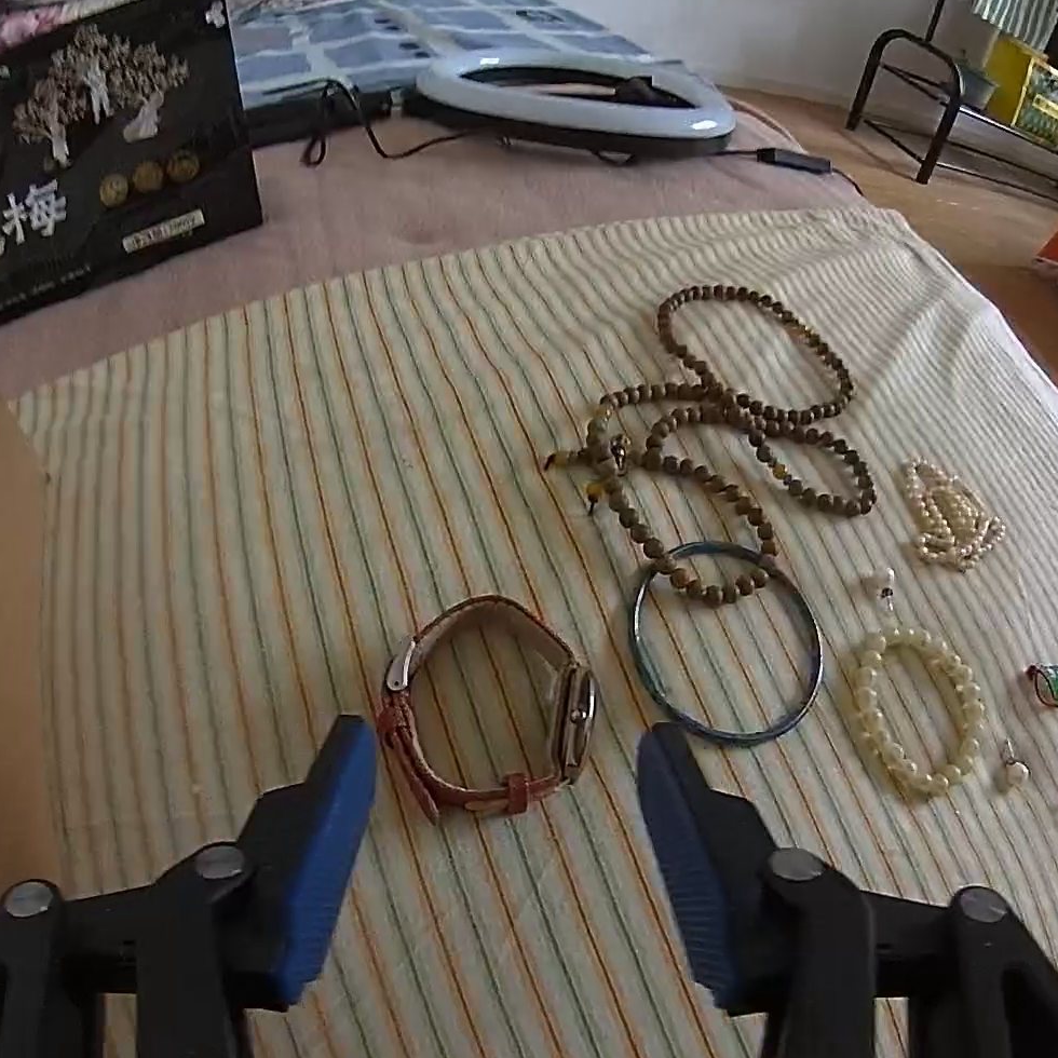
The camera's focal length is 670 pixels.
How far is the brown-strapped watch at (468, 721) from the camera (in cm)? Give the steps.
Actual span ≈ 5.6 cm
Endpoints: (402, 763), (575, 654)
Span in pixels = √((575 - 402)² + (763 - 654)²) = 204 px
Depth = focal length × actual span / span in pixels = 670 × 5.6 / 204 = 18.4 cm
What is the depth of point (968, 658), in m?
0.207
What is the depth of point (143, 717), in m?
0.178
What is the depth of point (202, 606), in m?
0.198
